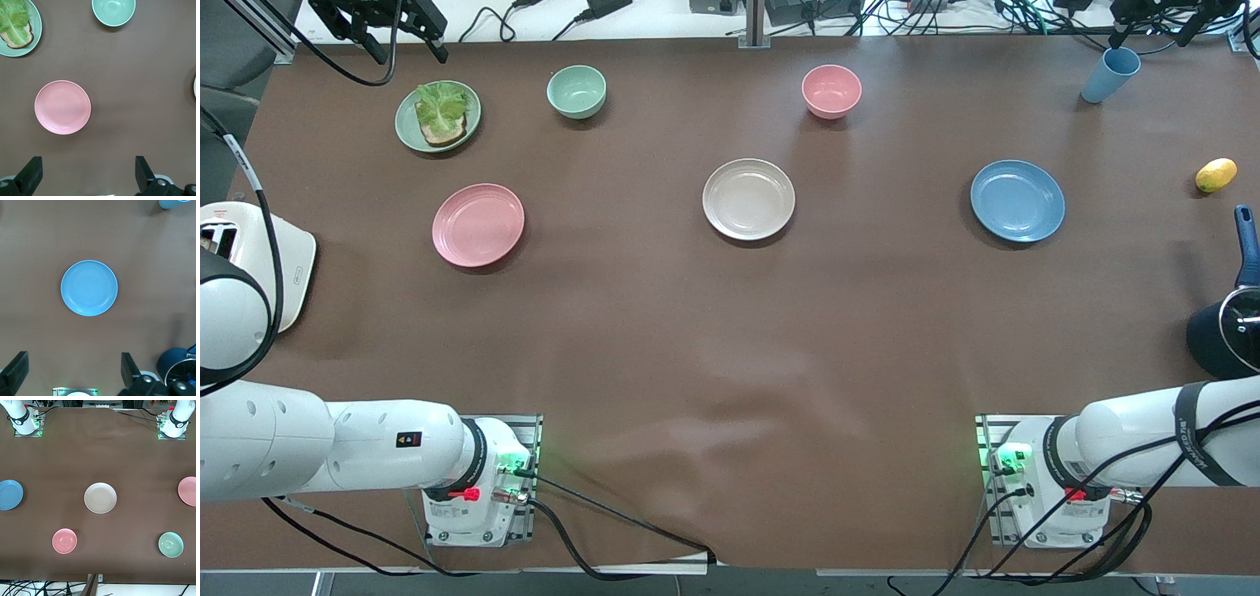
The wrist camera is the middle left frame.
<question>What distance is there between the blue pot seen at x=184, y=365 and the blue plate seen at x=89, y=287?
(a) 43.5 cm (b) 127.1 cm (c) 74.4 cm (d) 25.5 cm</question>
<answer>a</answer>
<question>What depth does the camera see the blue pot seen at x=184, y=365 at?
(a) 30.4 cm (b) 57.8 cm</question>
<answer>b</answer>
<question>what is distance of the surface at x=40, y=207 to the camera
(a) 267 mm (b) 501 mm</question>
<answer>b</answer>
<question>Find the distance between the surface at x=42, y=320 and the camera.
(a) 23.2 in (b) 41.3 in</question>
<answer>a</answer>
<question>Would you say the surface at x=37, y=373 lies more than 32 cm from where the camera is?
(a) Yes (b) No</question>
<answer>a</answer>
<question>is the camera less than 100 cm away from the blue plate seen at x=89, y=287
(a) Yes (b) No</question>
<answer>a</answer>
